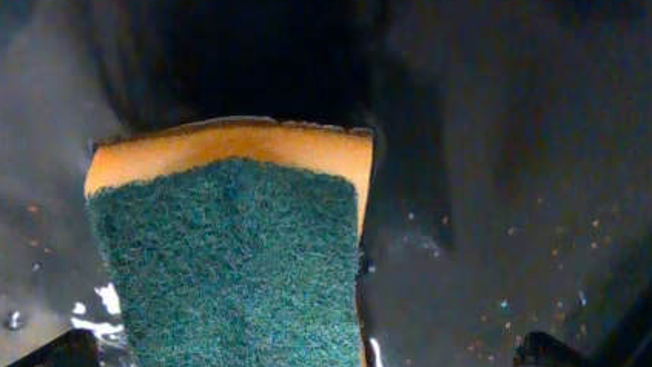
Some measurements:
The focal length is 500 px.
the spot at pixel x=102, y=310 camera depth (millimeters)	125
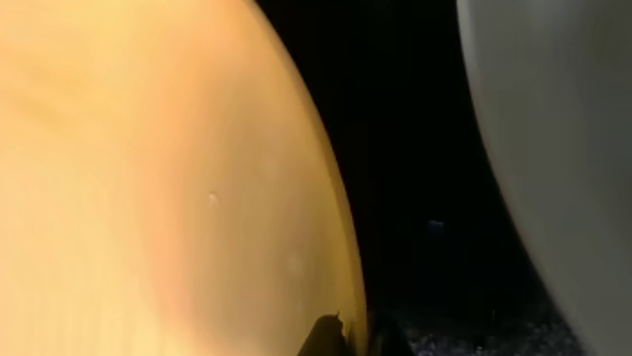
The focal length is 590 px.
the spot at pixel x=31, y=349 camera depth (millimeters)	118
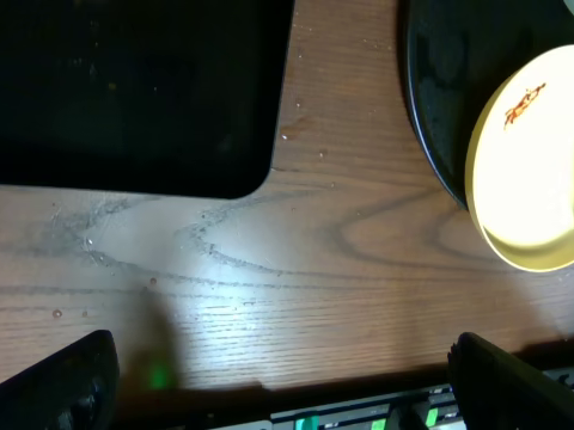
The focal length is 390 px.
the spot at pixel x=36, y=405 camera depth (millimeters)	65
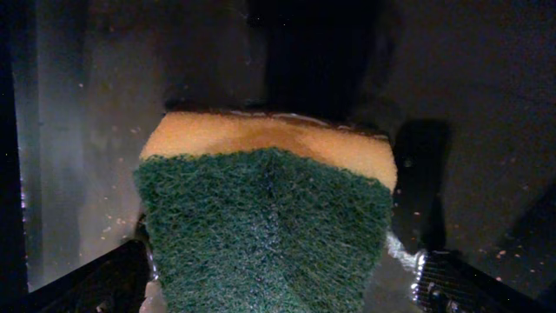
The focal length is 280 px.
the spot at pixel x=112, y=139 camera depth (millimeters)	82
